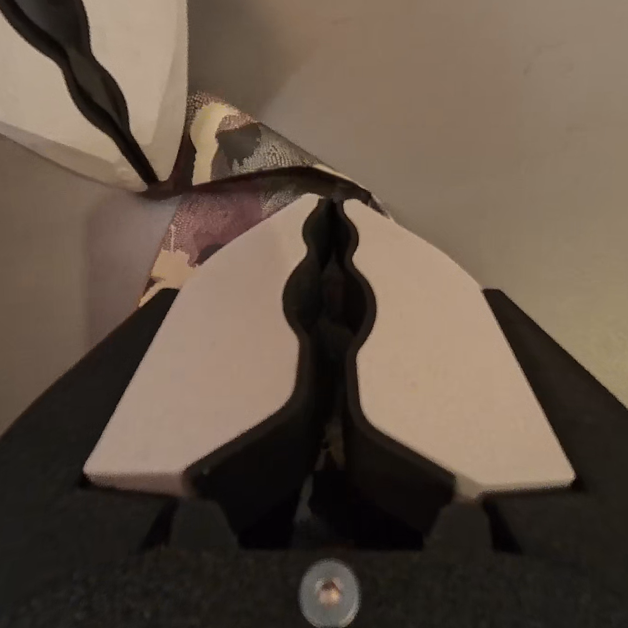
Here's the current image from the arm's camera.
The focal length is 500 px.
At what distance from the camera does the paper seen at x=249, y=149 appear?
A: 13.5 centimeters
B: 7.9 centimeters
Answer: A
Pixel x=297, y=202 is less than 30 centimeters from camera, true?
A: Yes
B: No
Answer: A
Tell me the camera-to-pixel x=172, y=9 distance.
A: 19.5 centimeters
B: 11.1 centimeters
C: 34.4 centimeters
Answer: B
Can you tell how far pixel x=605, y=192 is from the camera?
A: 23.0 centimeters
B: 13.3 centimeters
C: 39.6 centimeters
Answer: B
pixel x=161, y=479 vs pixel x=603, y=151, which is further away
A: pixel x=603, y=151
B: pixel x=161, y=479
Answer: A
